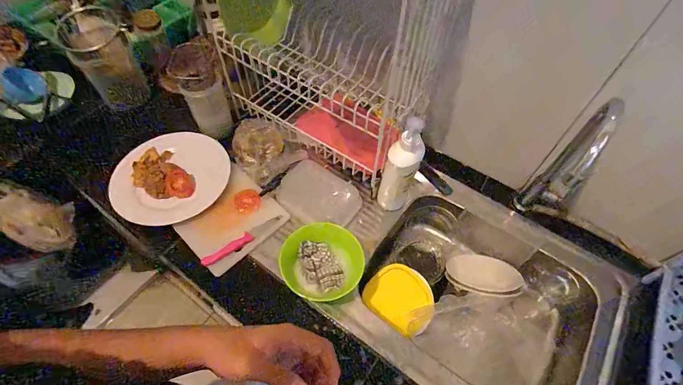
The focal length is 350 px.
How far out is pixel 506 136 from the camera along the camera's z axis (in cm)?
77.4

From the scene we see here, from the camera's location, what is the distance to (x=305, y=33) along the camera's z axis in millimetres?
737

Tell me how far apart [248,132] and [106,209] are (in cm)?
36.0

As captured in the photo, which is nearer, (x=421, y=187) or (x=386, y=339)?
(x=386, y=339)

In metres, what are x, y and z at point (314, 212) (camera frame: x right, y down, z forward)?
(-0.058, 0.044, 0.756)

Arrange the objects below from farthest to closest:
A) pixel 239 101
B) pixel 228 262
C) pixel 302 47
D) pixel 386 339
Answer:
pixel 239 101
pixel 302 47
pixel 228 262
pixel 386 339

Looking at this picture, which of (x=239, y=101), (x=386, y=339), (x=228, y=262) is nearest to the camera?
(x=386, y=339)

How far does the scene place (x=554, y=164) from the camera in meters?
0.712

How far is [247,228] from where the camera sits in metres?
0.731

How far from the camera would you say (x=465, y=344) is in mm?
727

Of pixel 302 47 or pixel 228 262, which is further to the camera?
pixel 302 47

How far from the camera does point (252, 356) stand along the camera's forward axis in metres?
0.371

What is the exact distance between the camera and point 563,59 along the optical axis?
27.27 inches

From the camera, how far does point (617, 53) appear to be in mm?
649

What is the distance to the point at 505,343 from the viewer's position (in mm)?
725

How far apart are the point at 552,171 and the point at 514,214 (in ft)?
0.405

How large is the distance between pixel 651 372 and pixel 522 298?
21.7cm

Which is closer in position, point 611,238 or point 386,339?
point 386,339

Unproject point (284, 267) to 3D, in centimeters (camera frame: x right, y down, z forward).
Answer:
(-11.0, 14.4, 66.4)

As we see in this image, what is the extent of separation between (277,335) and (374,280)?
15.31 inches

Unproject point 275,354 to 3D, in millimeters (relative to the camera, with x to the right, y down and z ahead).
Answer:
(-71, 173, 370)

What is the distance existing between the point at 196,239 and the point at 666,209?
91.3 centimetres

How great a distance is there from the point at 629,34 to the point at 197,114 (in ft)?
3.043
